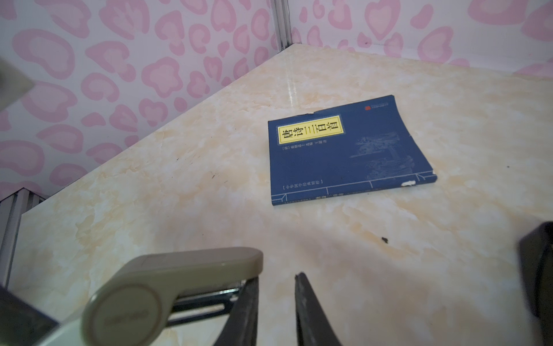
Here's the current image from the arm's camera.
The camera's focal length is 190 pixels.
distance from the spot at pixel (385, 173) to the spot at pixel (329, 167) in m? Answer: 0.063 m
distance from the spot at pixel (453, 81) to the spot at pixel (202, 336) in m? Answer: 0.472 m
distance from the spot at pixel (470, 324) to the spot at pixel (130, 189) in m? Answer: 0.435 m
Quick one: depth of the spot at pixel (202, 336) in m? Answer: 0.174 m
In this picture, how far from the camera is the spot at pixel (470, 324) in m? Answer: 0.143 m
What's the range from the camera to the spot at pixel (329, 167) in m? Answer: 0.244 m
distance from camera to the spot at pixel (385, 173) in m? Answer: 0.225 m
